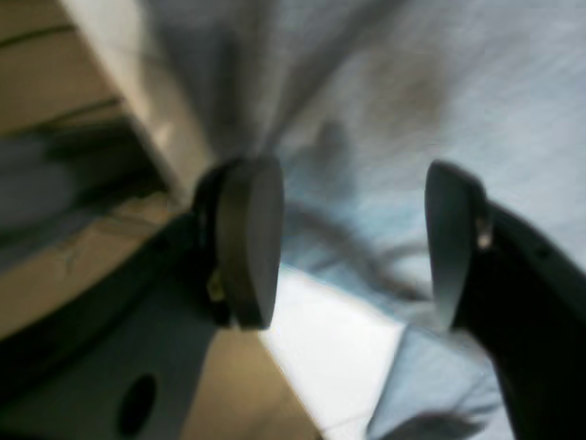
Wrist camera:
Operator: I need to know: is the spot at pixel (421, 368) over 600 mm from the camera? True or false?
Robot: False.
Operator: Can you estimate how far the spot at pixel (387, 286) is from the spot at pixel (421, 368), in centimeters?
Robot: 6.7 cm.
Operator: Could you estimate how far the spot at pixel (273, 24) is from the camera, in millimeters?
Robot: 173 mm.
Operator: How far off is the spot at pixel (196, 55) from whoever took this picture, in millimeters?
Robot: 184 mm.
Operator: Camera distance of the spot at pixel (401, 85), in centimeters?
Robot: 17.6 cm.
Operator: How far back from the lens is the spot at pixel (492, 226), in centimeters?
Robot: 8.0 cm.
